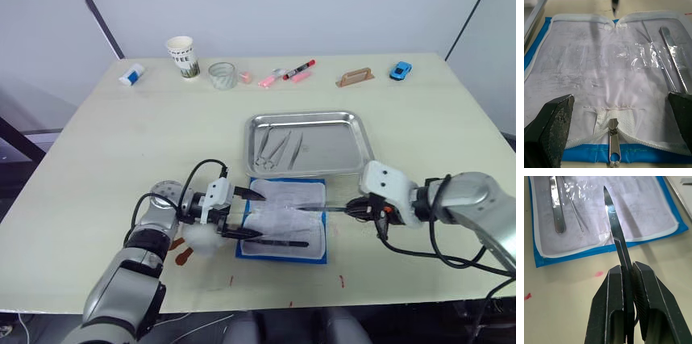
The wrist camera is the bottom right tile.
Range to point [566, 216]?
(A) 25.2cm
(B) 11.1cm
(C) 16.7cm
(C) 16.7cm
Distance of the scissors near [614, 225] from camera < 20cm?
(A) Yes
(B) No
(A) Yes
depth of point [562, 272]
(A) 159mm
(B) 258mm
(A) 159mm
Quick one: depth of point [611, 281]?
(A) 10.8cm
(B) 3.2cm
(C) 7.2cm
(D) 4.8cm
(C) 7.2cm
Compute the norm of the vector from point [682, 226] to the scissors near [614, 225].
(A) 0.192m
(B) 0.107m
(B) 0.107m
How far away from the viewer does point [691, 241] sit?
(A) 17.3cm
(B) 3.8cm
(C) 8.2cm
(A) 17.3cm
